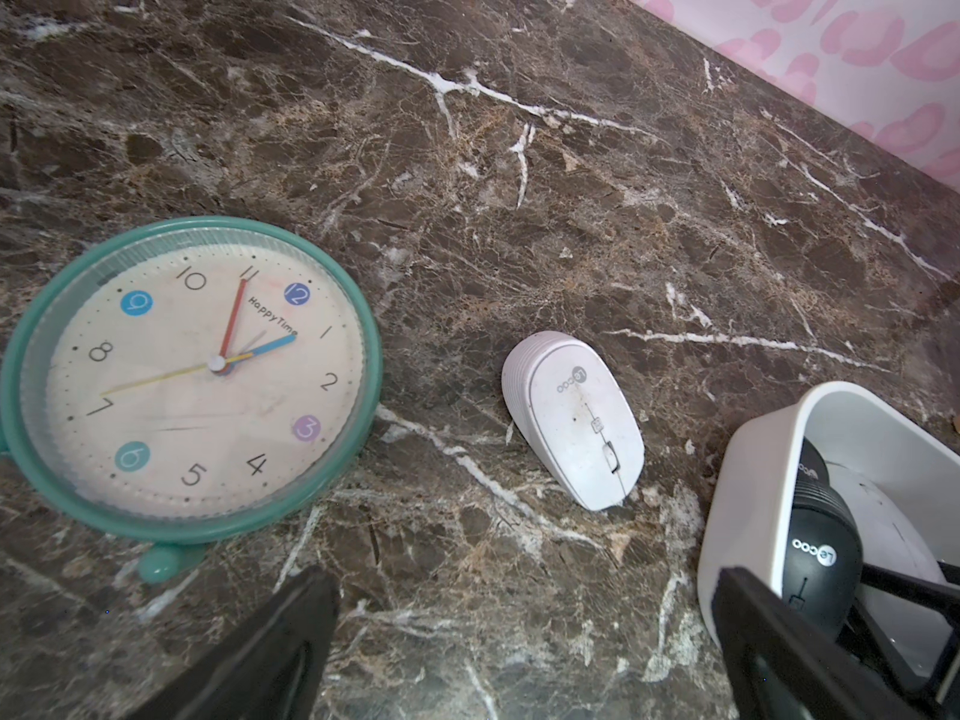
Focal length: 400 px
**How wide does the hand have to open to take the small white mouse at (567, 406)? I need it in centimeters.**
5.9 cm

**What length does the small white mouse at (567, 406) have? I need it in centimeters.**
9.8 cm

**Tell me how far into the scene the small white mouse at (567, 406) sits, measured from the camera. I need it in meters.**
0.210 m

